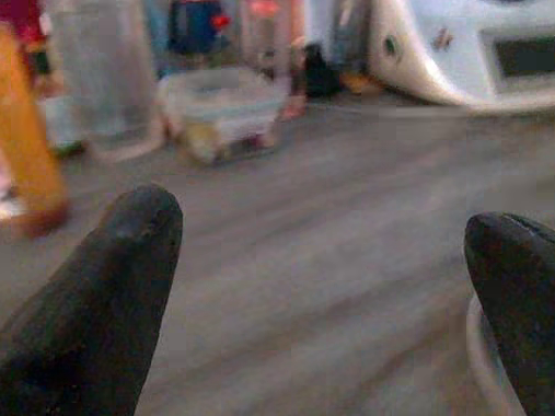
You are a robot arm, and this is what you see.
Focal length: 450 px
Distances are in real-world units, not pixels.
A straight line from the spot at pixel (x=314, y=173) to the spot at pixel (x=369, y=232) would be 0.099 metres long.
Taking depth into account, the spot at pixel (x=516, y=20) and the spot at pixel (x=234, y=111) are 0.352 metres apart.
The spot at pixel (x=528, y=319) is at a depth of 0.077 metres.
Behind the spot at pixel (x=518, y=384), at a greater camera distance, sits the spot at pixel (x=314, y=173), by 0.315 metres.
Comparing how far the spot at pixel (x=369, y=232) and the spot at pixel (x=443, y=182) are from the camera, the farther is the spot at pixel (x=443, y=182).
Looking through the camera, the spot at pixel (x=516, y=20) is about 0.489 metres away.
